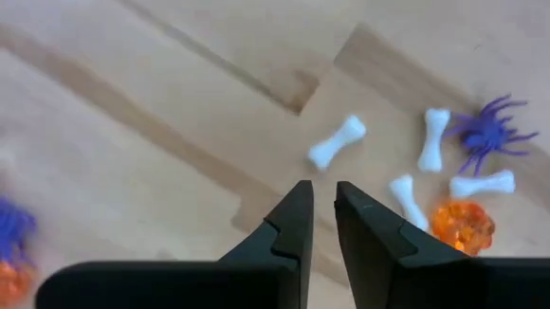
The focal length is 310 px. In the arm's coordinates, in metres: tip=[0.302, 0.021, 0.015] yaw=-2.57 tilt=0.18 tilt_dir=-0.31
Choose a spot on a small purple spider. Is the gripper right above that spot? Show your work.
Small purple spider: pixel (17, 222)
Going straight down, the gripper lands at: (331, 178)
Error right in the picture ≈ -0.141 m
Error up in the picture ≈ -0.023 m
Picture right, in the arm's axes = (cos(yaw), sin(yaw)) = (cos(-2.57), sin(-2.57)) = (-0.841, -0.541)
Picture up, in the arm's axes = (-sin(yaw), cos(yaw)) = (0.541, -0.841)
Move = error right × picture right + error up × picture up = -0.141 × (-0.841, -0.541) + (-0.023) × (0.541, -0.841) = (0.106, 0.096) m
Target = tip + move = (0.302, 0.021) + (0.106, 0.096) = (0.408, 0.117) m
Length of the move = √(0.106² + 0.096²) = 0.143 m
Lined up (within 0.02 m)? 0.143 ≥ 0.02, so no
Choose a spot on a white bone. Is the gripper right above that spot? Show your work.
White bone: pixel (351, 133)
Going straight down, the gripper lands at: (331, 178)
Error right in the picture ≈ 0.008 m
Error up in the picture ≈ 0.020 m
Picture right, in the arm's axes = (cos(yaw), sin(yaw)) = (cos(-2.57), sin(-2.57)) = (-0.841, -0.541)
Picture up, in the arm's axes = (-sin(yaw), cos(yaw)) = (0.541, -0.841)
Move = error right × picture right + error up × picture up = 0.008 × (-0.841, -0.541) + 0.020 × (0.541, -0.841) = (0.004, -0.021) m
Target = tip + move = (0.302, 0.021) + (0.004, -0.021) = (0.306, 0.000) m
Length of the move = √(0.004² + (-0.021)²) = 0.021 m
Lined up (within 0.02 m)? 0.021 ≥ 0.02, so no
